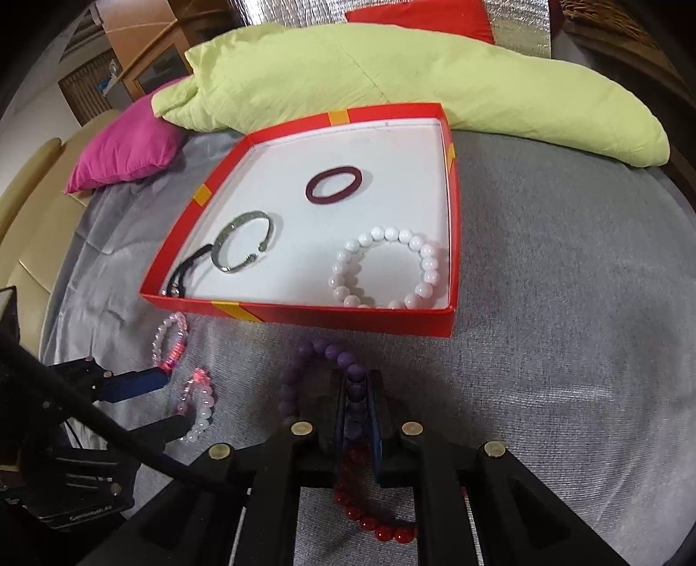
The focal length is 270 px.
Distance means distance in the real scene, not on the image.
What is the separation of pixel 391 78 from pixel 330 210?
0.687ft

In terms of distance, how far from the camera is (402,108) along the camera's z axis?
9.52 inches

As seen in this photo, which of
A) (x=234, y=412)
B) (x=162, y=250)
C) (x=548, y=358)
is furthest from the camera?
(x=162, y=250)

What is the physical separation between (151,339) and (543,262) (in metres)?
0.323

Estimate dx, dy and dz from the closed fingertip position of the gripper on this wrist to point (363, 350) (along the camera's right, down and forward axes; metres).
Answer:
(0.005, -0.013, 0.015)

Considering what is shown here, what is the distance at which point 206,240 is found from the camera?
238 millimetres

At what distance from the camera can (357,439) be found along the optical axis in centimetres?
11.6

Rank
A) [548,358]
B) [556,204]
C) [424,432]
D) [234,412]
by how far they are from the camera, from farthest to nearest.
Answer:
[556,204] → [234,412] → [548,358] → [424,432]

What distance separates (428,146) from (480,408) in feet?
0.771

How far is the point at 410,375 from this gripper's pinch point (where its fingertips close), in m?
0.029

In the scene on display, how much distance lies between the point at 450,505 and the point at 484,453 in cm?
2.5

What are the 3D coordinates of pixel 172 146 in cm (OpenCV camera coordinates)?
(-36.8, -32.8, 37.9)

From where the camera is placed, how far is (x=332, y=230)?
0.190m

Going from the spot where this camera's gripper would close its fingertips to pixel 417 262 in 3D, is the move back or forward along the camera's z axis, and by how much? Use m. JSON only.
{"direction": "forward", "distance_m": 0.029}

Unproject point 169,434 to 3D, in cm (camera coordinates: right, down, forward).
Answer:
(-11.5, 8.0, 12.4)

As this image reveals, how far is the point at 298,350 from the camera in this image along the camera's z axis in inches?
5.93

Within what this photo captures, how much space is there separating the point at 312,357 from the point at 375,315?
47 millimetres

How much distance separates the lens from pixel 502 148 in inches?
8.43

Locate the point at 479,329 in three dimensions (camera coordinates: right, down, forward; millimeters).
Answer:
(69, 12, 134)

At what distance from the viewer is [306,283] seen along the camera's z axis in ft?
0.572

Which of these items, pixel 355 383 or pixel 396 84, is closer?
pixel 355 383

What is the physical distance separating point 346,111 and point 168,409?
1.169ft

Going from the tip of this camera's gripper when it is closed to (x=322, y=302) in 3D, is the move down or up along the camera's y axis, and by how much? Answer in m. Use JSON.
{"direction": "up", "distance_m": 0.039}

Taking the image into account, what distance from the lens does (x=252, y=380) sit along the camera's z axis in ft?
0.498

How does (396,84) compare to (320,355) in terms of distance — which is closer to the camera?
(320,355)

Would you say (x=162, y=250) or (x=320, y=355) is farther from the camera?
(x=162, y=250)

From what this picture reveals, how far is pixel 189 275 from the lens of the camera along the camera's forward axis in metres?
0.220
